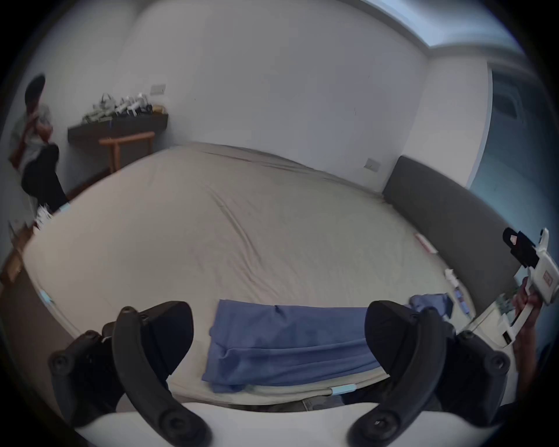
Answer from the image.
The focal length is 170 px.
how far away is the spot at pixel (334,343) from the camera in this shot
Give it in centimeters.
23.2 centimeters
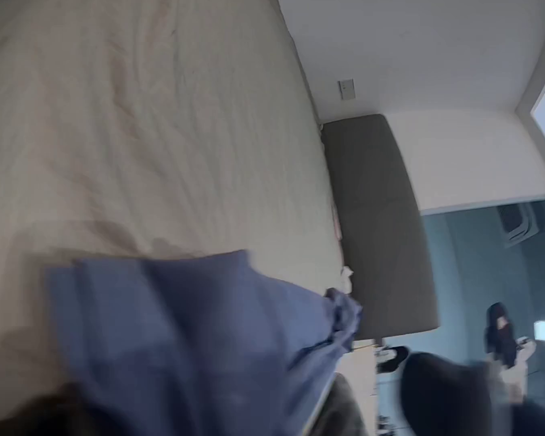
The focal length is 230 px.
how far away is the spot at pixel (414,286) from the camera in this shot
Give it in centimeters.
100.1 centimeters
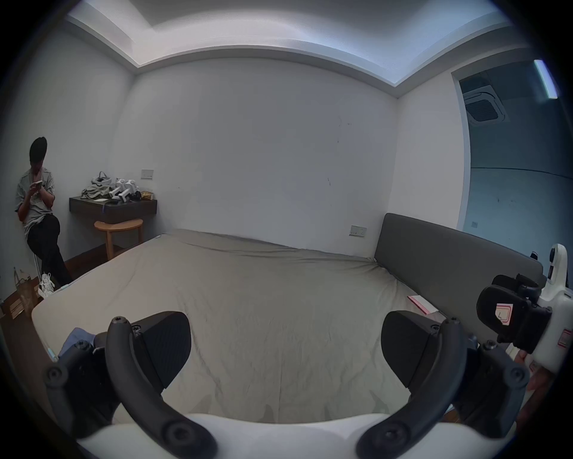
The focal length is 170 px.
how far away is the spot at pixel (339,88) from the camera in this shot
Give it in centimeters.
123.0 centimeters
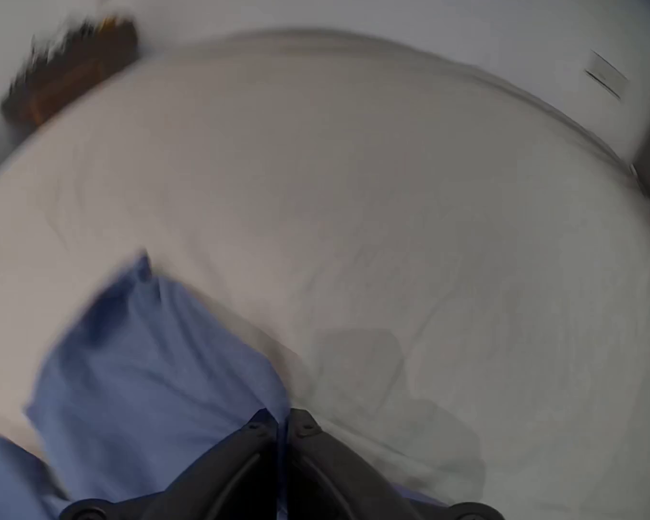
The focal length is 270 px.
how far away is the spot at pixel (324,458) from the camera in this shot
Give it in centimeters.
6.7 centimeters
